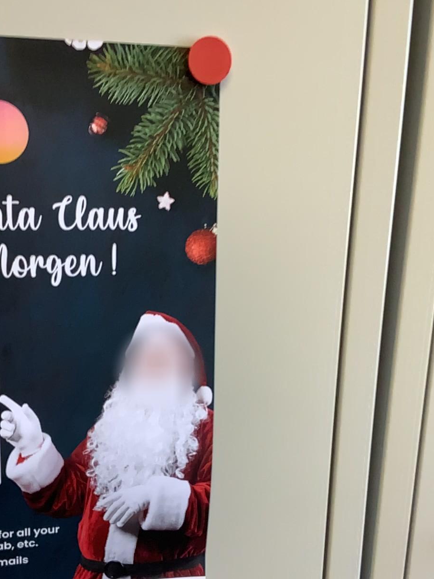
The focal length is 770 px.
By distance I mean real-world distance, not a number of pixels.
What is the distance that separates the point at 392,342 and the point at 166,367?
0.61 ft

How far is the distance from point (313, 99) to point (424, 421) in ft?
0.90

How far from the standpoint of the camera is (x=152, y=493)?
0.56 m

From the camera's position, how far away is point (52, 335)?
1.68 feet

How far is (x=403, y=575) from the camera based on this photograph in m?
0.66

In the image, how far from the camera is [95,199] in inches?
20.1

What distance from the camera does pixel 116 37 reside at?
0.50m

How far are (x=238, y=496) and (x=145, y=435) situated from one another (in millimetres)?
101

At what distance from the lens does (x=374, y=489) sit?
0.64 m

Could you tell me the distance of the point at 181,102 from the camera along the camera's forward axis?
52 cm

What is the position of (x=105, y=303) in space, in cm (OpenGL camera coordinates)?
(-8, -1, -53)

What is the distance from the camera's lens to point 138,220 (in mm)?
524

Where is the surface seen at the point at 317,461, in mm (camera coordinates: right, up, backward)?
(79, -136, -608)

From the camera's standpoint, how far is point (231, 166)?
1.79ft

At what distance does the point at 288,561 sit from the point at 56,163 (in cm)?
37

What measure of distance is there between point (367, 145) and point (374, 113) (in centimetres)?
2

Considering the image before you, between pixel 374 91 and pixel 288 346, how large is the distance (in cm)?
19

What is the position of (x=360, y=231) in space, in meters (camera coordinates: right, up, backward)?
(0.11, 0.04, -0.58)
